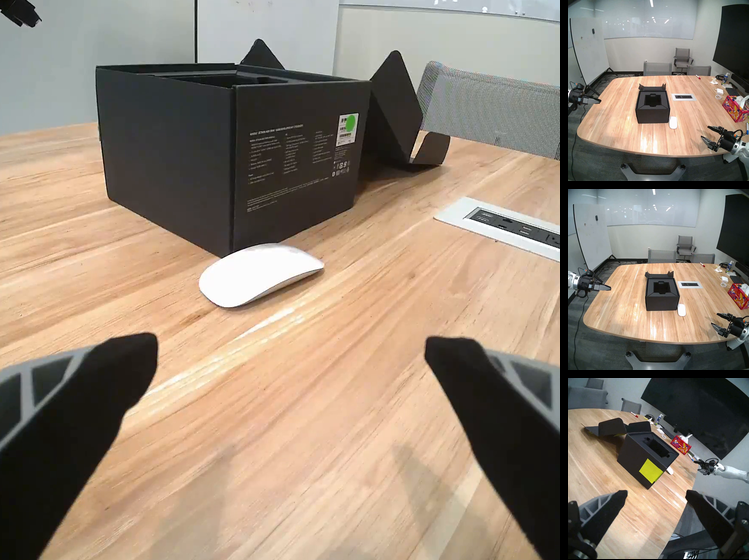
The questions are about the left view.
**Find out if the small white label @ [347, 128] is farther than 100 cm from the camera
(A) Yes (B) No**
(B)

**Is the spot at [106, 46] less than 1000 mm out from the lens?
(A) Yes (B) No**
(B)

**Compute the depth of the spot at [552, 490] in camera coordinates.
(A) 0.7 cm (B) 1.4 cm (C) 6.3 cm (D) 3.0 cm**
(C)

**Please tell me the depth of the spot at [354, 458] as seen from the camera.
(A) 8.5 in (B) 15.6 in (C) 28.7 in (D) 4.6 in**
(A)

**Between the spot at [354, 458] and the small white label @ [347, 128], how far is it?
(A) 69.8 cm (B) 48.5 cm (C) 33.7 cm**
(C)

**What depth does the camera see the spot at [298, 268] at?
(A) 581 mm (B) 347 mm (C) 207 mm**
(B)

